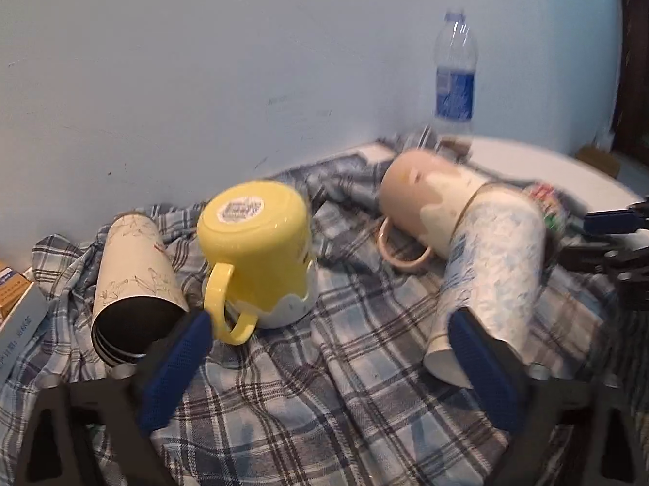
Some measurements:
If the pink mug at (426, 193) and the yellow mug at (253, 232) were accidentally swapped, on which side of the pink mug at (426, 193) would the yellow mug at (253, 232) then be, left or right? Right
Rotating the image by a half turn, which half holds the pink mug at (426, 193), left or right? Left
